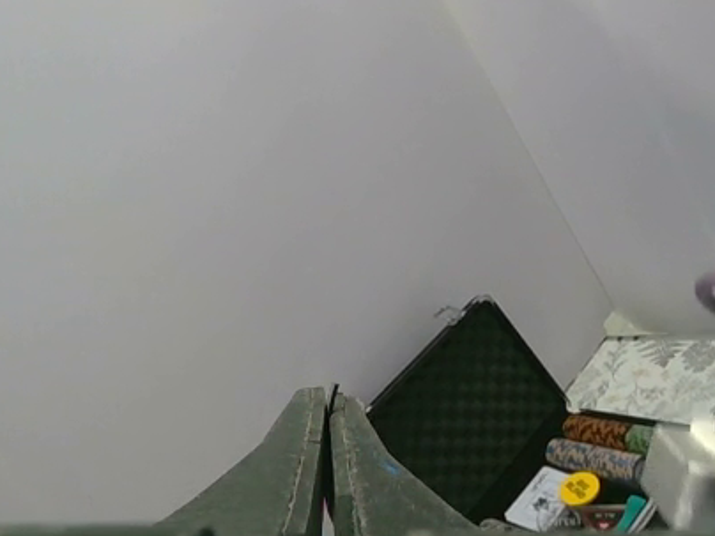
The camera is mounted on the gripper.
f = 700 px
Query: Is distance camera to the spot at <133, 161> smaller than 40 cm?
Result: No.
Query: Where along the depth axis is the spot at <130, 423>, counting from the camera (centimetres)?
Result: Maybe 71.2 cm.
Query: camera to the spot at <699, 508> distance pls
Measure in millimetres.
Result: Looks like 217 mm.
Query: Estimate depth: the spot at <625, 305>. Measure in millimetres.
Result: About 1132 mm from the camera.
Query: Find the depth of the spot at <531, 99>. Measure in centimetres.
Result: It's roughly 100.7 cm from the lens.
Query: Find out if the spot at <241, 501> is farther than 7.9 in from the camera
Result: No.
